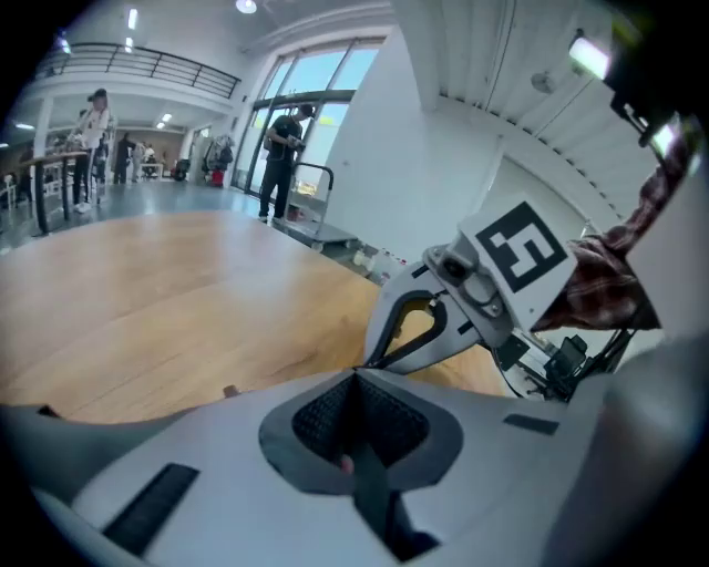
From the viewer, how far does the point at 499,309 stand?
108 mm

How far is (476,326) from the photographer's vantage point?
0.117m

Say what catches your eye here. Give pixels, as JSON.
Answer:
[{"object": "bag", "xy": [371, 500]}]

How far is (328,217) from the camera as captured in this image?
2.646 m

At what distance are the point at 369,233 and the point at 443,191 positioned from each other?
121.5 cm

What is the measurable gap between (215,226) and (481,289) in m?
0.598

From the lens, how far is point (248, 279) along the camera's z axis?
271 millimetres

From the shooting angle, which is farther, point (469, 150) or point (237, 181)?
point (237, 181)

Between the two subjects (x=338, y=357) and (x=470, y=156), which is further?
(x=470, y=156)

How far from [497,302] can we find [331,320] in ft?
0.734

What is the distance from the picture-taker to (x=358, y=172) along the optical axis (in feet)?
7.390

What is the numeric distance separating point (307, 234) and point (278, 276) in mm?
1437

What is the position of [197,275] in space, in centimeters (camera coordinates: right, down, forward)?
(-26.5, -2.0, 22.3)

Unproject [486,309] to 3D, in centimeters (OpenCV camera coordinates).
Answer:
(10.7, 1.8, 11.2)

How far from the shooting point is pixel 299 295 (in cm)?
29.2

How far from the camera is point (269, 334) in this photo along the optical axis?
0.657 feet

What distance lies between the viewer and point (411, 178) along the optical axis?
201.3 cm

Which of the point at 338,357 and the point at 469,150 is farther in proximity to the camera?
the point at 469,150
